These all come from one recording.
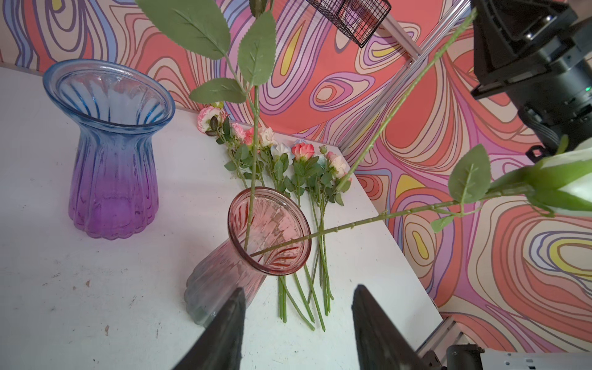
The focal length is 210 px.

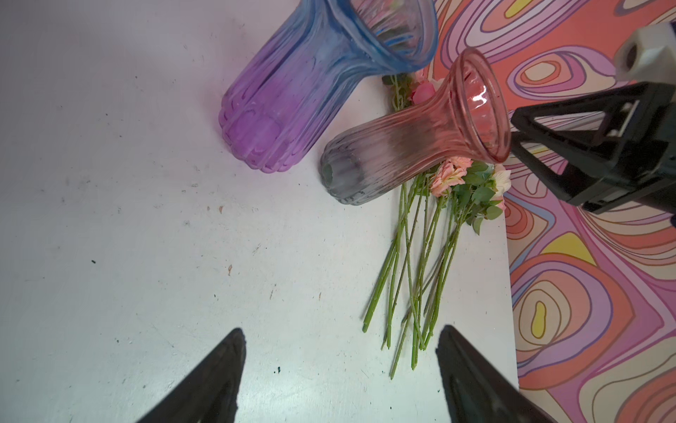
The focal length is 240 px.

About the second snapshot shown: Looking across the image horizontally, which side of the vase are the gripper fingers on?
left
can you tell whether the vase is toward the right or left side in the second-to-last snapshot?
left
